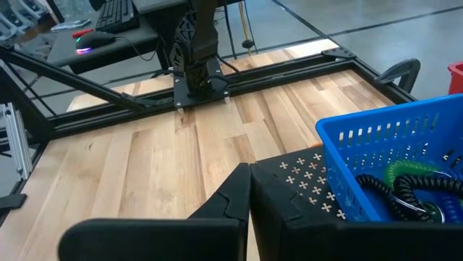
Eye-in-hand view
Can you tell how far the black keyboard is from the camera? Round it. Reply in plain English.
Its depth is about 88 cm.
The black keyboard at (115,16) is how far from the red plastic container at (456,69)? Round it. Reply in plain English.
Estimated: 101 cm.
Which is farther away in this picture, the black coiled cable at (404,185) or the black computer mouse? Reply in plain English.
Looks like the black computer mouse.
